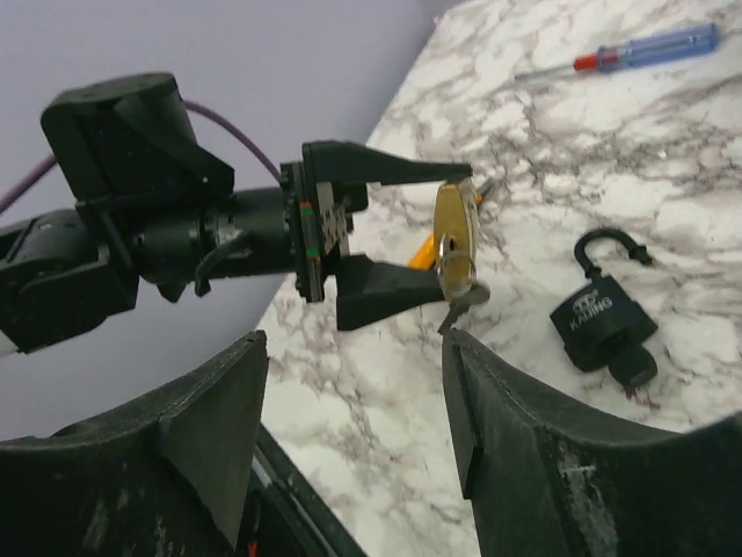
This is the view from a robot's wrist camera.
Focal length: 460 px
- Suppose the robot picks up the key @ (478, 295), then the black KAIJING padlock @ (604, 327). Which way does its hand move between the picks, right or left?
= right
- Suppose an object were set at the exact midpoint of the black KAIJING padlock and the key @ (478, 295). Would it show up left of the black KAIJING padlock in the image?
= yes
